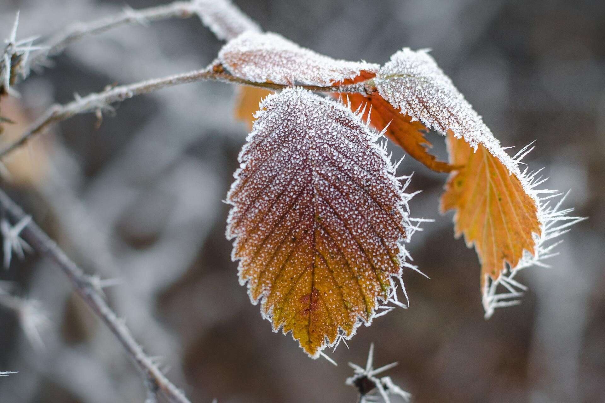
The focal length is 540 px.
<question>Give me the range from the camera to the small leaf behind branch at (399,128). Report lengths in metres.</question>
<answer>0.110 metres</answer>
